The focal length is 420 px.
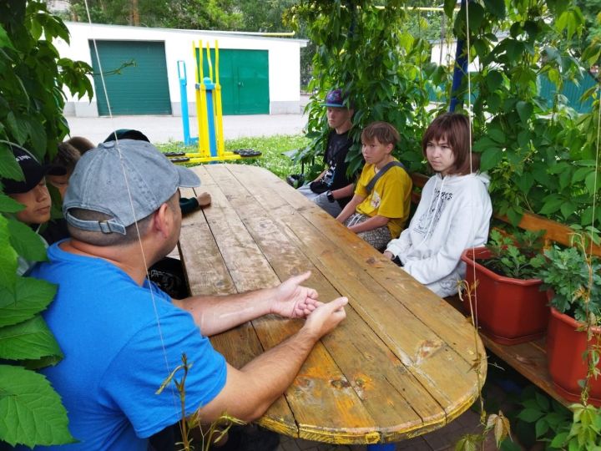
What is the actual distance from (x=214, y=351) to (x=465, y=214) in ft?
4.69

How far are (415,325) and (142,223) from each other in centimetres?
87

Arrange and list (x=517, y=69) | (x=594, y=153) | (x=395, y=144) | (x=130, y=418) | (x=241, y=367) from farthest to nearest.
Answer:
(x=395, y=144)
(x=517, y=69)
(x=594, y=153)
(x=241, y=367)
(x=130, y=418)

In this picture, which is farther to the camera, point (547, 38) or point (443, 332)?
point (547, 38)

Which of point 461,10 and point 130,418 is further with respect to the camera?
point 461,10

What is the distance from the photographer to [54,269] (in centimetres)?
98

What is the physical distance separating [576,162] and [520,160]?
29 centimetres

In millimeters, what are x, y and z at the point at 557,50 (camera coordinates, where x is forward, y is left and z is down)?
(1942, -1183, -806)

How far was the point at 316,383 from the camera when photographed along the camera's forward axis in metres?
1.08

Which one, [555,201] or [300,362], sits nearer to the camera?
[300,362]

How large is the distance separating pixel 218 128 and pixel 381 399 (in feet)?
24.7

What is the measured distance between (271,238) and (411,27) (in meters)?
2.30

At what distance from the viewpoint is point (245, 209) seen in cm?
260

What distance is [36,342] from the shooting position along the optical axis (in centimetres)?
82

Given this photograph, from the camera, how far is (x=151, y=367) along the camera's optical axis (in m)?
0.88

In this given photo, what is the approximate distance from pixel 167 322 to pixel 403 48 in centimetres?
296

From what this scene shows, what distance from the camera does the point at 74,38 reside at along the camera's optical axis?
518 inches

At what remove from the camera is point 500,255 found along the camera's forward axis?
5.81 feet

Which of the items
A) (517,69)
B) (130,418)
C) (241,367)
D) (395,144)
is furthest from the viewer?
(395,144)

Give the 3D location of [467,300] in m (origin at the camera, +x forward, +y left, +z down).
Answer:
(1.89, -0.75, 0.33)

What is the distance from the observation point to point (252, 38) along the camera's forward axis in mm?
15031

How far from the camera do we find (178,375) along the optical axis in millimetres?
889

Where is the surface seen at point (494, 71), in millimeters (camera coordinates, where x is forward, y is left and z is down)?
(2053, -945, -750)
